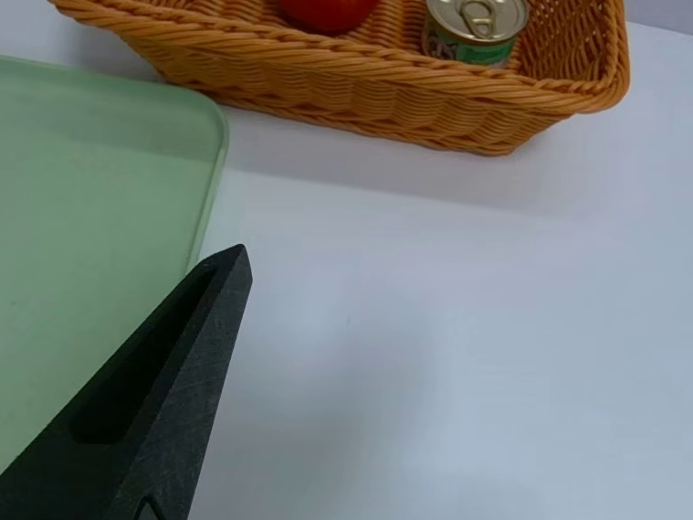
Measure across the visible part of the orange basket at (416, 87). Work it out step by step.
Physical size ≈ 25.9 cm
Edges: (141, 55), (627, 55)
Size in the image = 627 - 141 = 486 px
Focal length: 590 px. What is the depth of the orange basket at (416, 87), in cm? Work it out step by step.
Depth = focal length · physical size / size in the image = 590 · 25.9 / 486 = 31.4 cm
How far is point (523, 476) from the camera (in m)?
0.294
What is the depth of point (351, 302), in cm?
32.0
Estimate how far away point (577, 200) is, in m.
0.383
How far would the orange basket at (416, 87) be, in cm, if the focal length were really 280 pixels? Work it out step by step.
Depth = focal length · physical size / size in the image = 280 · 25.9 / 486 = 14.9 cm
